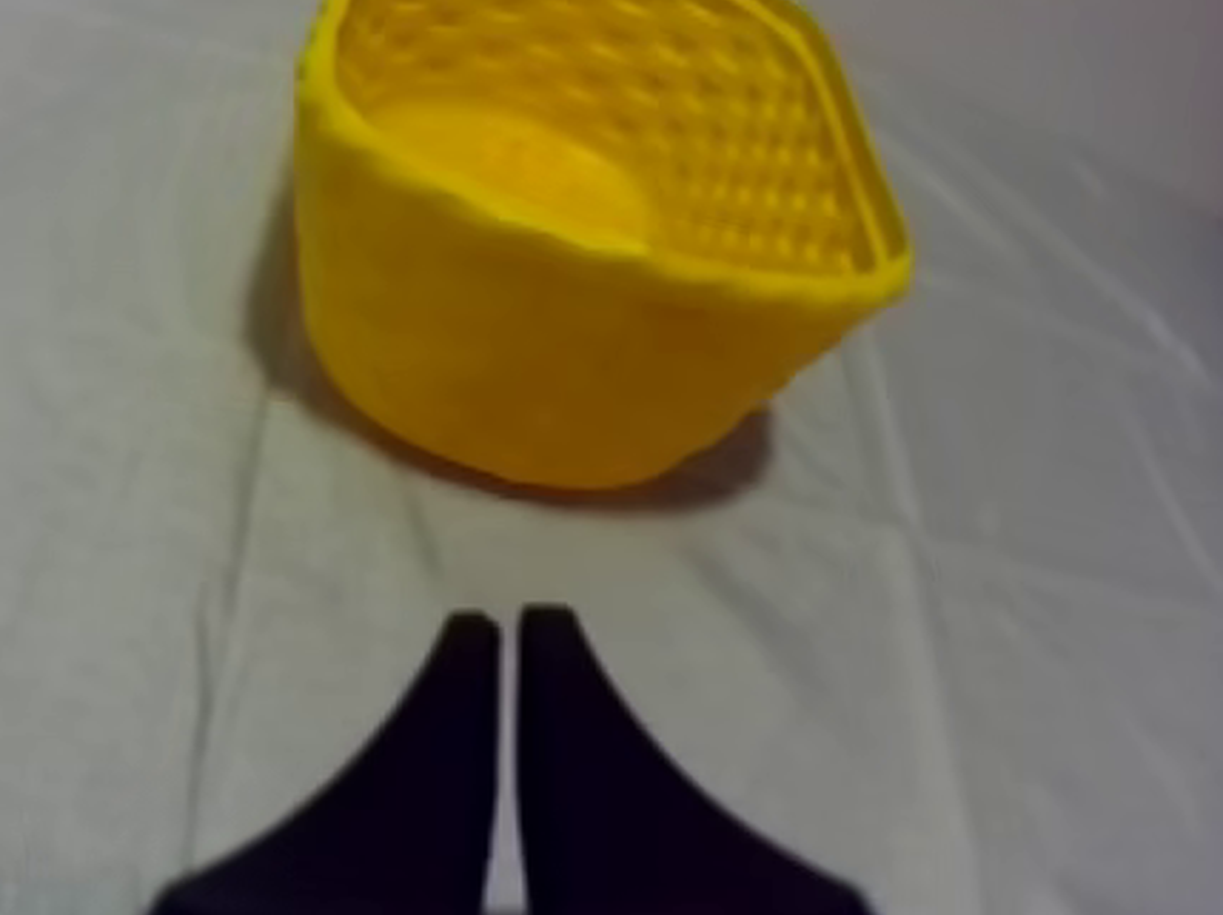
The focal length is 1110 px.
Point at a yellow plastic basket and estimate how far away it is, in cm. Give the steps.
Position in the image: (665, 297)
Endpoints: (300, 92), (861, 316)
Apparent size = sqrt((861 - 300)**2 + (316 - 92)**2) = 604 px
Real size ~ 14.8 cm
Depth = focal length * real size / apparent size = 1110 * 14.8 / 604 = 27.2 cm
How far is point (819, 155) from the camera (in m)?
0.358
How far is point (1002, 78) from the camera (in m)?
0.653
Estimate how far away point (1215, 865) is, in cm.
32.0
